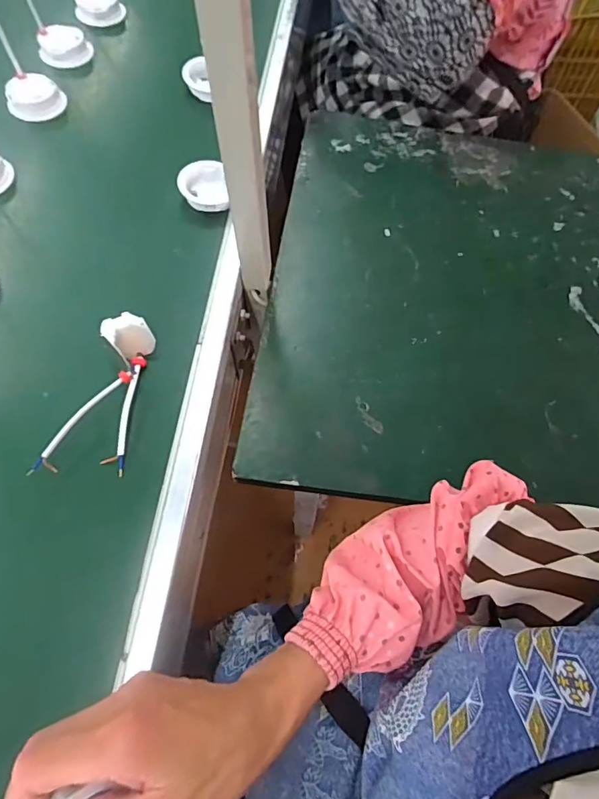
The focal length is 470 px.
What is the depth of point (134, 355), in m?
0.45
